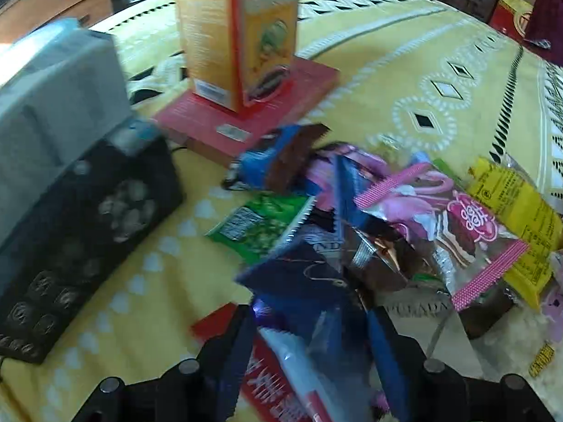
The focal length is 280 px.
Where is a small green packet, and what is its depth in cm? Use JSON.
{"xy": [267, 222], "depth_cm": 16.4}
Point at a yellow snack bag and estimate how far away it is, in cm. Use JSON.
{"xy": [520, 208], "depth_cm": 13.6}
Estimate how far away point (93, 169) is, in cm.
12.2
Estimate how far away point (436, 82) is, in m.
0.310
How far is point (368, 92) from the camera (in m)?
0.277
